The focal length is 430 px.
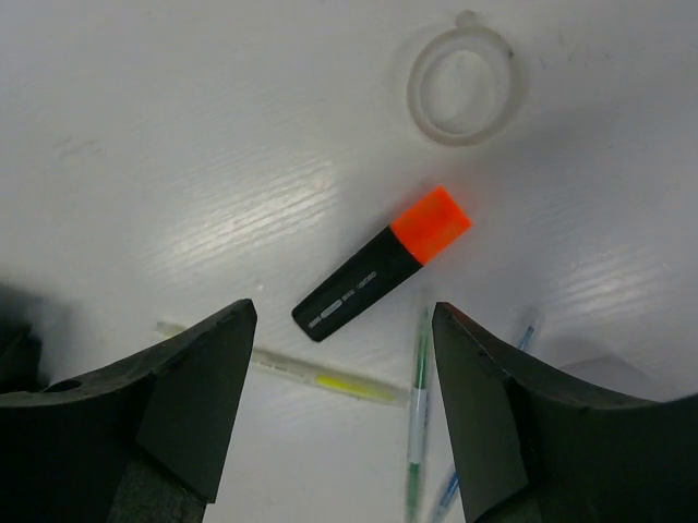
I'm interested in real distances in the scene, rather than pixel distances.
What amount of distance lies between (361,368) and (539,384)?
173 millimetres

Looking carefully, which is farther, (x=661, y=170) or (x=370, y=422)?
(x=370, y=422)

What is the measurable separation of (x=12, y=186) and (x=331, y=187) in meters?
0.185

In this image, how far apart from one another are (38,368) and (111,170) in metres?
0.137

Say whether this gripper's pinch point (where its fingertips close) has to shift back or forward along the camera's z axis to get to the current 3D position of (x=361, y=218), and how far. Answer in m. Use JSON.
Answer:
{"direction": "forward", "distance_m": 0.076}

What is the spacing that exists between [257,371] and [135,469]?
0.594ft

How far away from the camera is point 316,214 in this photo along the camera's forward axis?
0.227 metres

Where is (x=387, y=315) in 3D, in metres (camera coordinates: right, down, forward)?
(0.016, 0.031, 0.235)

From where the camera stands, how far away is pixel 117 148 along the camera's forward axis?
9.09 inches

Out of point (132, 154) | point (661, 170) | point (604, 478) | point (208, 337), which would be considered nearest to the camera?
point (604, 478)

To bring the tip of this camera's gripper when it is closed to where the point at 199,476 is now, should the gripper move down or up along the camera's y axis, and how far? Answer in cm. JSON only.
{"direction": "down", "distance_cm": 3.3}

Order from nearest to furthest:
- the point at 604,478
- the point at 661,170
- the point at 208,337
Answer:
the point at 604,478
the point at 208,337
the point at 661,170

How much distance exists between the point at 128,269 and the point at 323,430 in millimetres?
148

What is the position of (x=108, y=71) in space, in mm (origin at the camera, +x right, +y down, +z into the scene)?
(-132, -98, 222)

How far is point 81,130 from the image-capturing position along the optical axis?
0.231 m

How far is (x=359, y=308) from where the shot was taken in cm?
22.5

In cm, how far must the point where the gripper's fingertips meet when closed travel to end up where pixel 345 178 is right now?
9.5

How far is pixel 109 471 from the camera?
0.066 m

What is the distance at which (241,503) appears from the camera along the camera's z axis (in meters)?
0.273

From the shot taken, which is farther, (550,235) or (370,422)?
(370,422)

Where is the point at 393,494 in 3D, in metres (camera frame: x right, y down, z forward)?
(0.021, 0.144, 0.260)

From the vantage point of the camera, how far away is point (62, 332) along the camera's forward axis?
25.9cm

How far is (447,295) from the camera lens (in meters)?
0.230

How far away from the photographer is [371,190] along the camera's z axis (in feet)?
0.728

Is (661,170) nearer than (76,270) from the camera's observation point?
Yes

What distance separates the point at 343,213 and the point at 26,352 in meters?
0.203

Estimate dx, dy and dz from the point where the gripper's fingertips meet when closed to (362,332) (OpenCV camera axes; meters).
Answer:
(0.008, 0.022, 0.090)
